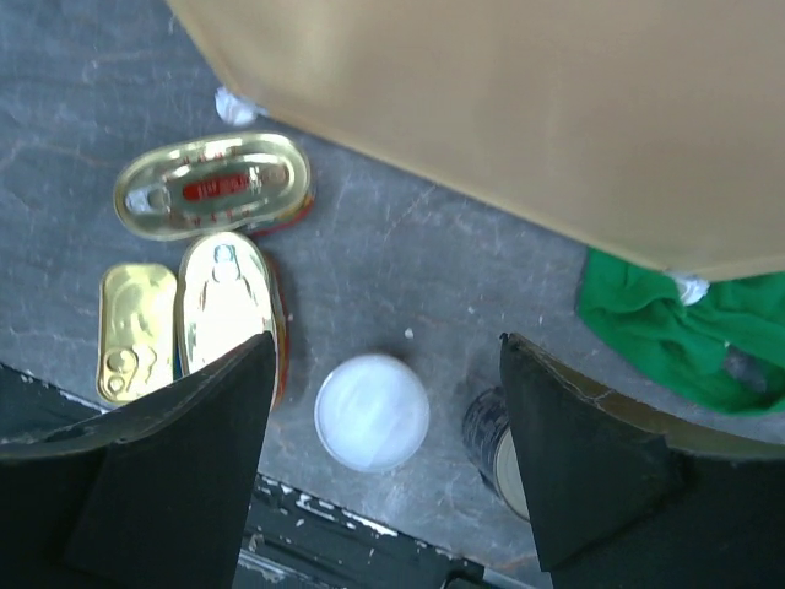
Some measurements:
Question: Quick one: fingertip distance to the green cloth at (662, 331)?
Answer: 0.306 meters

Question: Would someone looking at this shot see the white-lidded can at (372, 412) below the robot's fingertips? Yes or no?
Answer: yes

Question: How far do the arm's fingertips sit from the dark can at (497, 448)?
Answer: 0.173 meters

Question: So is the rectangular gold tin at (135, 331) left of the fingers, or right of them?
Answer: left

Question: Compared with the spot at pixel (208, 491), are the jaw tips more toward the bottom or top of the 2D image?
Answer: top

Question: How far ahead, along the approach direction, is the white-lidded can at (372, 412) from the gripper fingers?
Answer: 0.038 meters

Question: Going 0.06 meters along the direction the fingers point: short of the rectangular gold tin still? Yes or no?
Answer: yes

